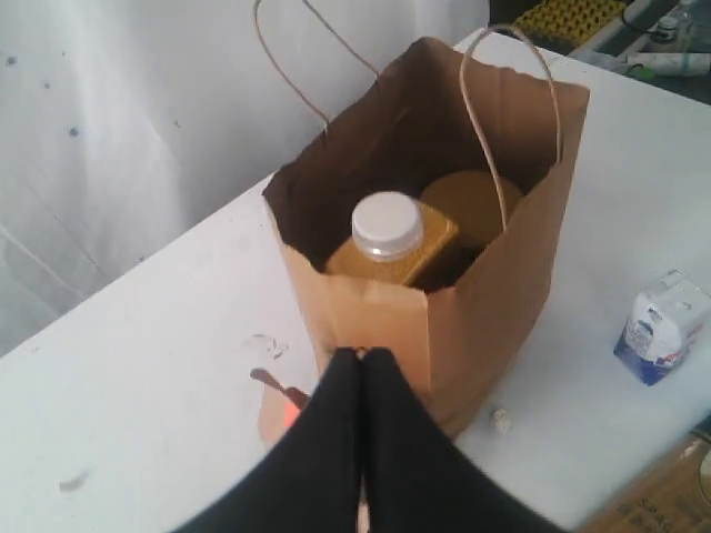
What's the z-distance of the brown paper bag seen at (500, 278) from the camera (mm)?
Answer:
341 millimeters
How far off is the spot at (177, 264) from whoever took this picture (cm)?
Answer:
71 centimeters
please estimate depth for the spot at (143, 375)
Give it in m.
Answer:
0.61 meters
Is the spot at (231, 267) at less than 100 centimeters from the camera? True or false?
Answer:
true
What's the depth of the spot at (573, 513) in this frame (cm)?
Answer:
44 centimeters
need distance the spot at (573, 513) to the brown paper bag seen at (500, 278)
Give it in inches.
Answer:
9 inches
